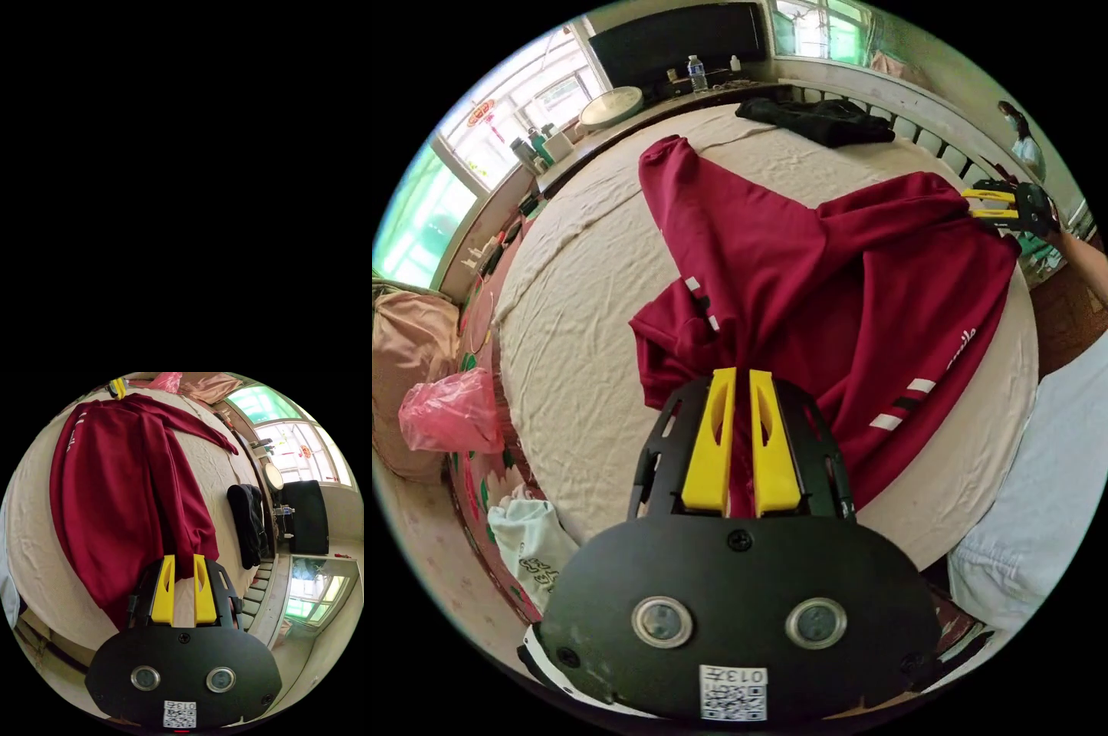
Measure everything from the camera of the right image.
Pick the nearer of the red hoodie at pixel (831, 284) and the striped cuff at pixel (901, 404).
The striped cuff, I think.
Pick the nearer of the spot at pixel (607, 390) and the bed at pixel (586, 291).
The spot at pixel (607, 390), I think.
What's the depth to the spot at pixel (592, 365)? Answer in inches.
The camera is 9 inches from the spot at pixel (592, 365).
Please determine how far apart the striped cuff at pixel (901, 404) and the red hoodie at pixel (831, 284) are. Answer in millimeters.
Close to 144 millimeters.
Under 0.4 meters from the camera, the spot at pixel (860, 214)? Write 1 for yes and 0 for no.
1
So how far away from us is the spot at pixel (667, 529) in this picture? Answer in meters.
Looks like 0.05 meters.
